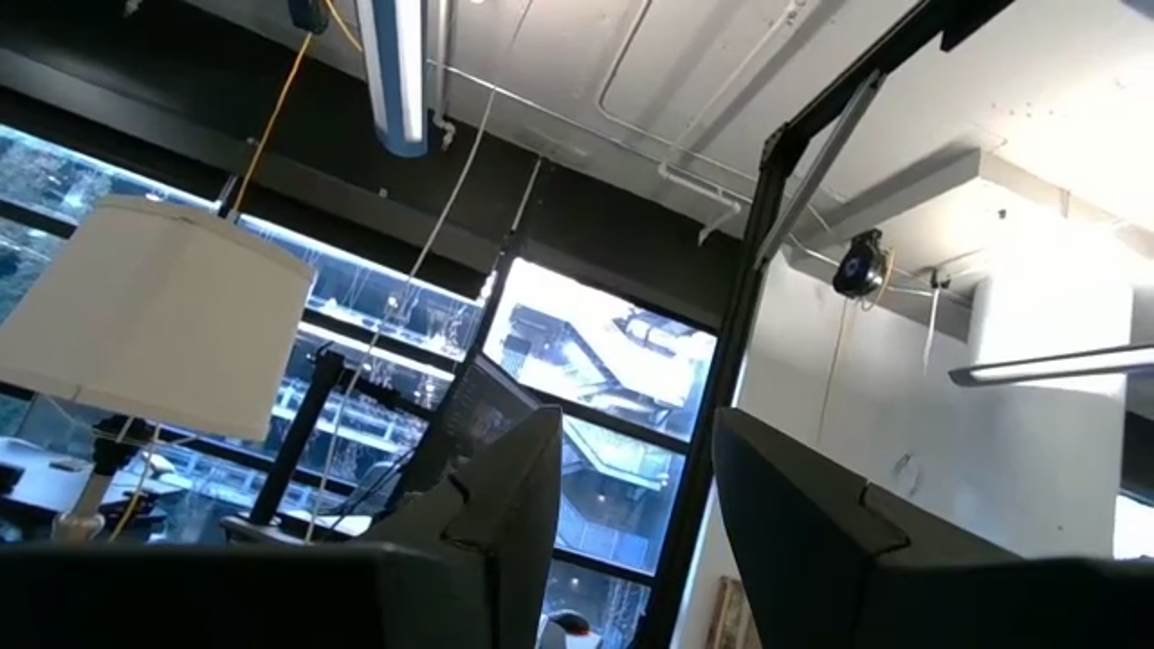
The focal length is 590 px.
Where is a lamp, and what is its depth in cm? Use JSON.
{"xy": [150, 327], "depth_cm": 53.5}
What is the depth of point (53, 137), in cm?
317.1
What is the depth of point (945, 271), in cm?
354.7
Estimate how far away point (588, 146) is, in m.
3.667
